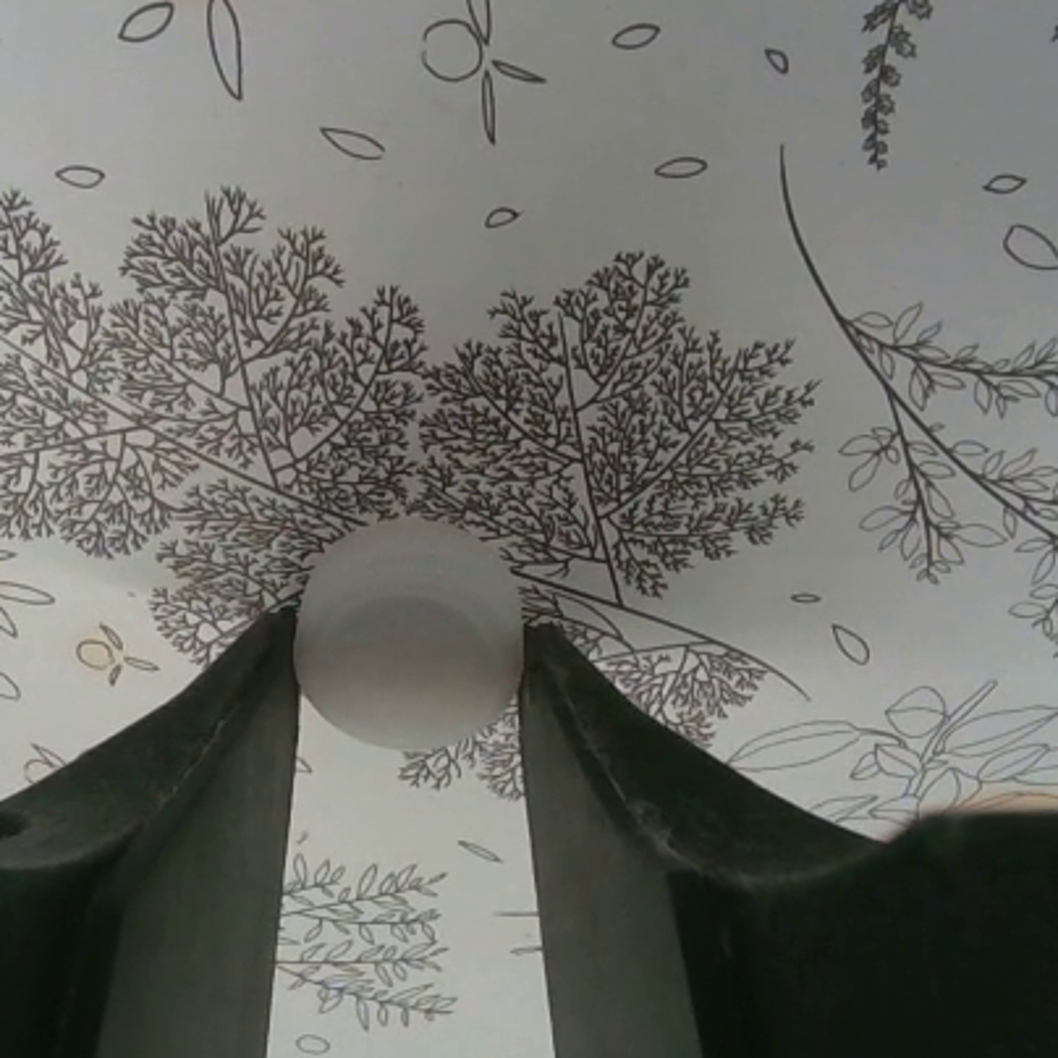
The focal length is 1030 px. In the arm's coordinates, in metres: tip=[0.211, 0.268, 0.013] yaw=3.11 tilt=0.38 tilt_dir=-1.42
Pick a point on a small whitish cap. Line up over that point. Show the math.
Small whitish cap: pixel (407, 629)
Spot straight below the gripper: (409, 644)
Offset right in the image ≈ 0.001 m
Offset up in the image ≈ 0.010 m
Image right, in the arm's axes = (cos(yaw), sin(yaw)) = (cos(3.11), sin(3.11)) = (-1.000, 0.032)
Image up, in the arm's axes = (-sin(yaw), cos(yaw)) = (-0.032, -1.000)
Move = offset right * image right + offset up * image up = 0.001 * (-1.000, 0.032) + 0.010 * (-0.032, -1.000) = (-0.001, -0.010) m
New position = tip + move = (0.211, 0.268) + (-0.001, -0.010) = (0.210, 0.258) m
Distance to move = sqrt((-0.001)^2 + (-0.010)^2) = 0.010 m
Lined up before the move (within 0.02 m)? 0.010 < 0.02, so yes
